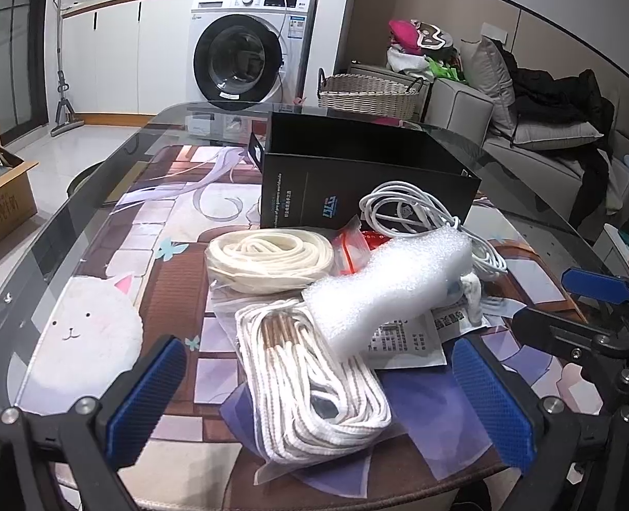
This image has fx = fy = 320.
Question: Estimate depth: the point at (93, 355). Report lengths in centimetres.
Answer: Approximately 15 cm

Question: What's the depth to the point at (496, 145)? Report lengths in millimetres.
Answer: Approximately 1143 mm

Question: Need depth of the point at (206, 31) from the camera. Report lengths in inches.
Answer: Approximately 46 in

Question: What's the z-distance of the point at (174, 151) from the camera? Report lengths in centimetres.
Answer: Approximately 37 cm

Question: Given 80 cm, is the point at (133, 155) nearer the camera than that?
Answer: Yes

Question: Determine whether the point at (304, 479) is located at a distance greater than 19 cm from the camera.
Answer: No

